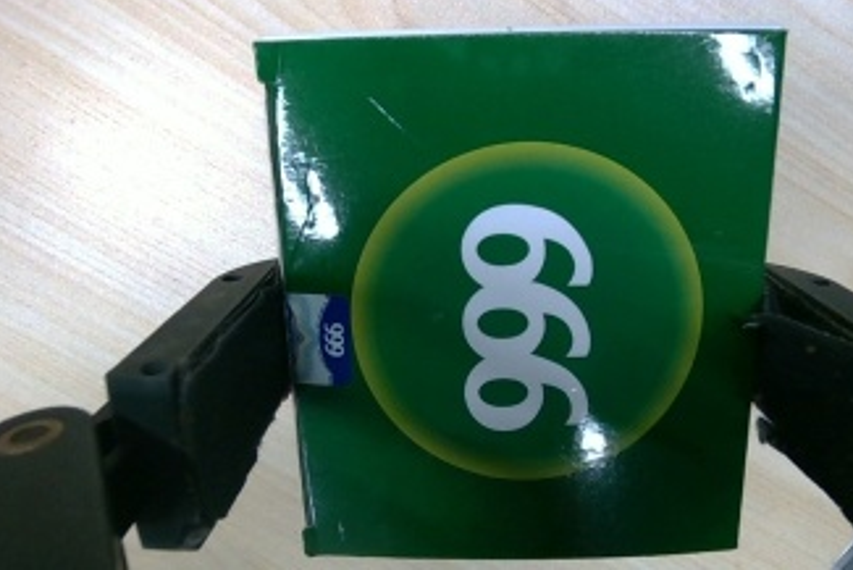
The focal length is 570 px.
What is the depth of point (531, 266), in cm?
7.5
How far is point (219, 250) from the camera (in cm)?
16.7
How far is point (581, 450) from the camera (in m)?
0.081
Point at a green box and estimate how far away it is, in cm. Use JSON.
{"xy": [523, 172], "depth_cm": 7.2}
